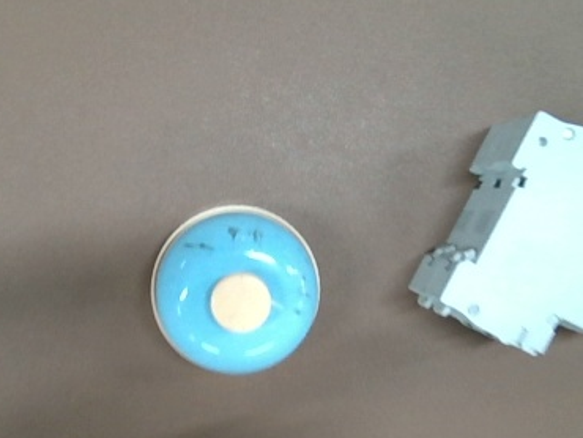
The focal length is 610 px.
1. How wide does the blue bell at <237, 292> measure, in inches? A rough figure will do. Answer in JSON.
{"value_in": 2}
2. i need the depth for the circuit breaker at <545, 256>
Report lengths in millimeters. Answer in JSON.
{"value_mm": 210}
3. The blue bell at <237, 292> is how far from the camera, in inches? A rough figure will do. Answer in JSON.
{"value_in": 8}
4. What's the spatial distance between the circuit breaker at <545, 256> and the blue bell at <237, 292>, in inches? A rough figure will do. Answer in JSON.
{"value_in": 4}
